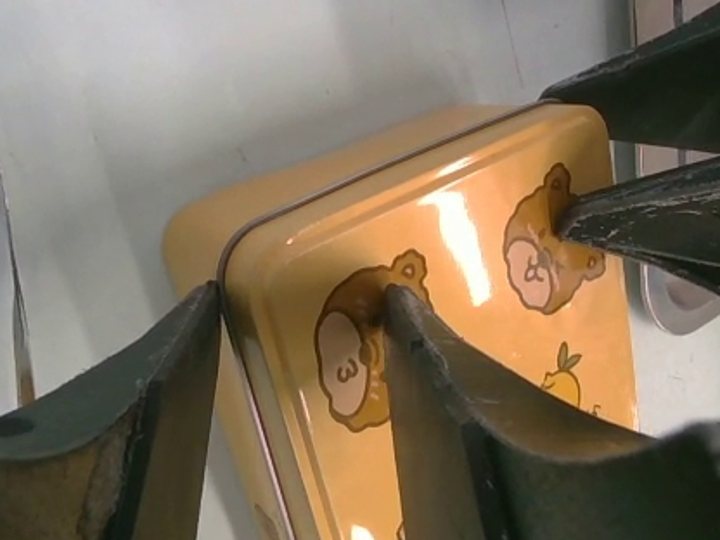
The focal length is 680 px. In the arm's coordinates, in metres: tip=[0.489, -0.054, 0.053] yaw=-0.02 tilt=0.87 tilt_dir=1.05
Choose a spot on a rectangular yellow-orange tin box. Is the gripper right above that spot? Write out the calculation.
Rectangular yellow-orange tin box: at (437, 206)
Where the gripper would land: (298, 302)
Offset right in the image ≈ 0.032 m
Offset up in the image ≈ 0.020 m
Image right, in the arm's axes = (cos(yaw), sin(yaw)) = (cos(-0.02), sin(-0.02)) = (1.000, -0.020)
Image up, in the arm's axes = (-sin(yaw), cos(yaw)) = (0.020, 1.000)
Move = offset right · image right + offset up · image up = 0.032 · (1.000, -0.020) + 0.020 · (0.020, 1.000) = (0.032, 0.019) m
Target = tip + move = (0.489, -0.054) + (0.032, 0.019) = (0.521, -0.035) m
Distance to move = √(0.032² + 0.019²) = 0.037 m
Lined up (within 0.02 m)? 0.037 ≥ 0.02, so no
